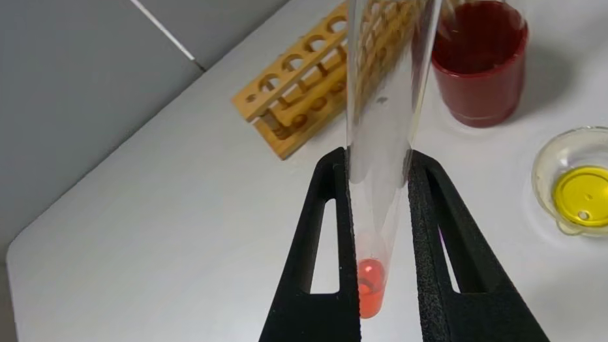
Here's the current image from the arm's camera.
> How far is the spot at pixel x=107, y=126 from the wooden rack at x=315, y=86? (Unit: millimeters)
307 millimetres
> The spot at pixel x=107, y=126 is further than the wooden rack at x=315, y=86 by how much? (Unit: millimeters)
116 millimetres
> Estimate, in the real 3D scene, the distance from the spot at pixel x=30, y=141 to the spot at pixel x=462, y=178. (Unit: millimeters)
530 millimetres
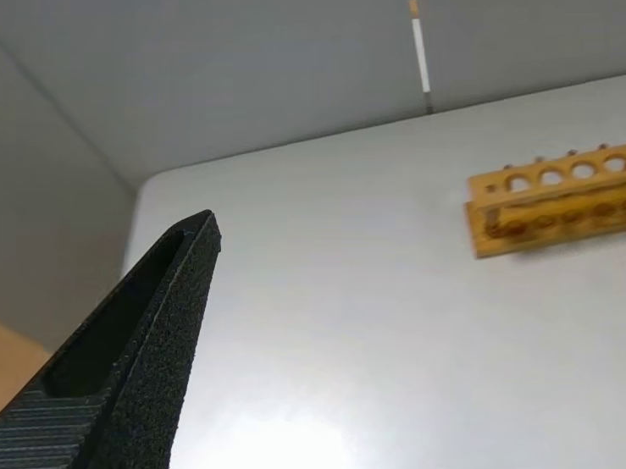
> How far is the spot at pixel x=113, y=106 from the spot at pixel x=172, y=8? (Unit: millimeters)
152 millimetres
> The spot at pixel x=113, y=106 is further than the spot at pixel x=172, y=8 by how much? (Unit: millimeters)
99 millimetres
> Estimate, in the real 3D scene, the distance from the spot at pixel x=153, y=8 to the spot at pixel x=595, y=205. (Unit: millimeters)
469 millimetres
